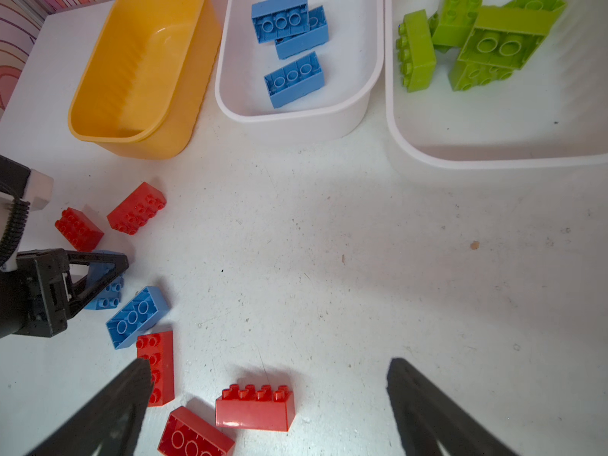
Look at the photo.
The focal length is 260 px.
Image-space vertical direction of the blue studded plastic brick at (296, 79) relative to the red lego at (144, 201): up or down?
up
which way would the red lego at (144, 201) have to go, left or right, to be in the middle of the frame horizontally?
right
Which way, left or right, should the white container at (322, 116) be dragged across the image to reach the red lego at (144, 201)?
left
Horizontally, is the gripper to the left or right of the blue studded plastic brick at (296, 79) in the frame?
left
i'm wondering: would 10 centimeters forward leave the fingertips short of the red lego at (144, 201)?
Yes
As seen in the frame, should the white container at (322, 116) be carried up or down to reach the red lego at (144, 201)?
down
